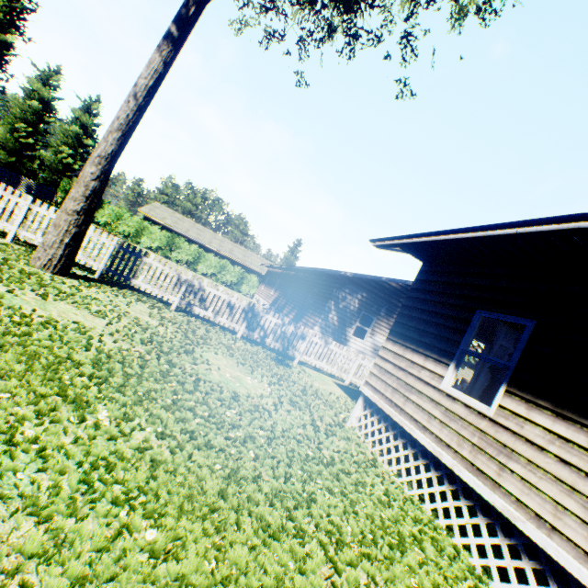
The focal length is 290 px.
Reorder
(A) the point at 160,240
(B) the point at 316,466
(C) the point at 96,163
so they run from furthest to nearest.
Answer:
(A) the point at 160,240
(C) the point at 96,163
(B) the point at 316,466

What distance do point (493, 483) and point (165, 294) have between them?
9568 mm

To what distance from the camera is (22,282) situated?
223 inches

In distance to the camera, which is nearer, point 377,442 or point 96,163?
point 377,442

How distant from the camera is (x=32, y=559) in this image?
70.1 inches

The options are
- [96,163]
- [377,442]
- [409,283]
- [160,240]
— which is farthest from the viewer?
[160,240]

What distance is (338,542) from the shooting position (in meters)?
3.07

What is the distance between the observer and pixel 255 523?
2834 mm

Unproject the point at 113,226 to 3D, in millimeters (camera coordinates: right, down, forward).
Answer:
(-19295, -7217, 31422)

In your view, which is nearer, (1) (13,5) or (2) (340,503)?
(2) (340,503)

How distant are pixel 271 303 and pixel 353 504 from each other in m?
22.7

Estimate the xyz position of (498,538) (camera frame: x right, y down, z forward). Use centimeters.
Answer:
(262, 314, 377)

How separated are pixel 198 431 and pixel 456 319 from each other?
16.3 feet

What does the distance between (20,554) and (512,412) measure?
5338 mm

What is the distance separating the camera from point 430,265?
23.4ft

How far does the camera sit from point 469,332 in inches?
211

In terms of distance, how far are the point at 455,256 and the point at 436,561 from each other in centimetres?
499

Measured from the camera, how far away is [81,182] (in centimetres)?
745

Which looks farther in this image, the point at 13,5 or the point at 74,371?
the point at 13,5

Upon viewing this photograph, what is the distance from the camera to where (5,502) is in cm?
202

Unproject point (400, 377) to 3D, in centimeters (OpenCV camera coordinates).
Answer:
(230, 180, 637)

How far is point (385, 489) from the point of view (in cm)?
488

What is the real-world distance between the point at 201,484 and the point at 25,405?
6.28 ft
